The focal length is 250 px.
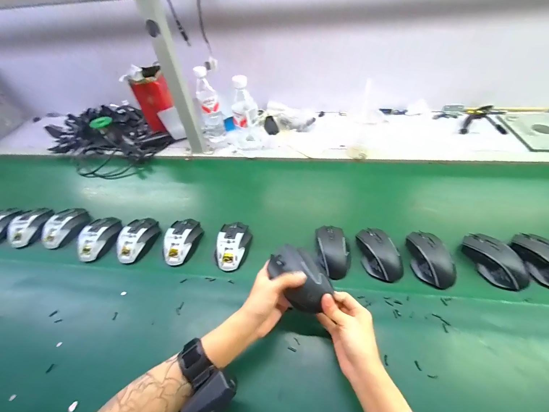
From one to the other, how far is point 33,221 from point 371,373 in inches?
31.86

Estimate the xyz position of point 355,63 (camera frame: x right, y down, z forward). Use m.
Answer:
(0.281, -0.495, 0.863)

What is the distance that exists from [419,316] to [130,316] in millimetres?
522

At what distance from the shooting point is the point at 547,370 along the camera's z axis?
36.7 cm

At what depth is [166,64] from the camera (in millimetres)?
597

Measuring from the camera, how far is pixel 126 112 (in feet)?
3.16

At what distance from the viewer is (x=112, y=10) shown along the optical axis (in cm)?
113.2

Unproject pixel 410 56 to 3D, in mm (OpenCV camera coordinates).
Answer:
(445, -489, 814)

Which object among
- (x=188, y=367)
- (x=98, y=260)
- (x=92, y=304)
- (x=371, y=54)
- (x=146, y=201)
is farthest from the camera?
(x=371, y=54)

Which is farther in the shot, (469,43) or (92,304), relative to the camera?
(469,43)

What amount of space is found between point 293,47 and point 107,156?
71.7 cm

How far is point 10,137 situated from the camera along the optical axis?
40.04 inches

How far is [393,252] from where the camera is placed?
488 mm

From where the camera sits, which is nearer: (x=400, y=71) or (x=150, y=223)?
(x=150, y=223)

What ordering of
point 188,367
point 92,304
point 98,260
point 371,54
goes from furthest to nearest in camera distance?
point 371,54 → point 98,260 → point 92,304 → point 188,367

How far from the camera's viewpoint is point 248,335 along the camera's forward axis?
350mm

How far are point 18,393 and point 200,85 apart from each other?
0.75m

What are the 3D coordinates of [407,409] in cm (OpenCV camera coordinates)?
(15.9, 24.4, 29.8)

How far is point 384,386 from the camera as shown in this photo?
1.005 ft

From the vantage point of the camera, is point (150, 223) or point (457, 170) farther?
point (457, 170)

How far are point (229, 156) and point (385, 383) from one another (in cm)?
68.1

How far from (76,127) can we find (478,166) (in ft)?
4.43

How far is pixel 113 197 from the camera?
0.71 meters
